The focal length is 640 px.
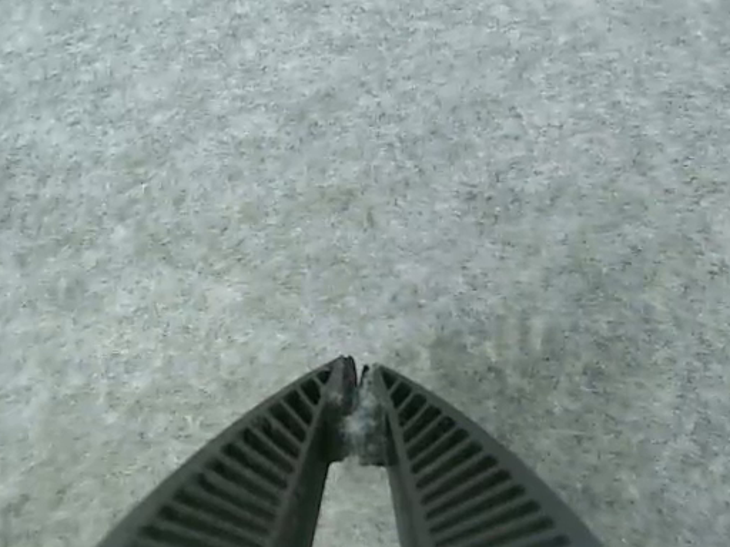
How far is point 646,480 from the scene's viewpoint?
6.62 inches

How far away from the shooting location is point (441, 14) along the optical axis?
251mm

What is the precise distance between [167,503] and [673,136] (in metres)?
0.198

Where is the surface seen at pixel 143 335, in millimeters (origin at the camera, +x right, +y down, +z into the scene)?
(-68, 19, 203)

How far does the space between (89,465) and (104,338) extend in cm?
3.8

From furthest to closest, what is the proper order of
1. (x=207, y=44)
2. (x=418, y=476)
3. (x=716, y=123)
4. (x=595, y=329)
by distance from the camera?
(x=207, y=44)
(x=716, y=123)
(x=595, y=329)
(x=418, y=476)

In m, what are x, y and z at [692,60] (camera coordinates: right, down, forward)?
(0.120, -0.078, 0.229)

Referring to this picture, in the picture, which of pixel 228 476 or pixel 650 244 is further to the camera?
pixel 650 244

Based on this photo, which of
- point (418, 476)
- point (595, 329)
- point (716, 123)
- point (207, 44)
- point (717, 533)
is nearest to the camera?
point (418, 476)

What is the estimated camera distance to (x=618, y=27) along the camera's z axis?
0.239 meters

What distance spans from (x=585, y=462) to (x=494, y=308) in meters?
0.051

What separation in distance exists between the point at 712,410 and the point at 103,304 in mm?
185

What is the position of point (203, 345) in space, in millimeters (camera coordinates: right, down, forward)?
(-49, 22, 199)

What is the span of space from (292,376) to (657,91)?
16.1cm

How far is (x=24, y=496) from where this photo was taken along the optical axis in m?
0.185

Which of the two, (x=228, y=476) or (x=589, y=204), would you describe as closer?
(x=228, y=476)

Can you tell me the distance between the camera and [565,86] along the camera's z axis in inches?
9.01

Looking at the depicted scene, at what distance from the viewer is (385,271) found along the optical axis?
0.204 metres

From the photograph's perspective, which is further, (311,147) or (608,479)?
(311,147)

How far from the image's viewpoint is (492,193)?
21.2 centimetres

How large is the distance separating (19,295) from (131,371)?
4.9cm

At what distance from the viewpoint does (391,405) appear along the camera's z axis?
0.121 meters

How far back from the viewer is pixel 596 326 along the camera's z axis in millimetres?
188
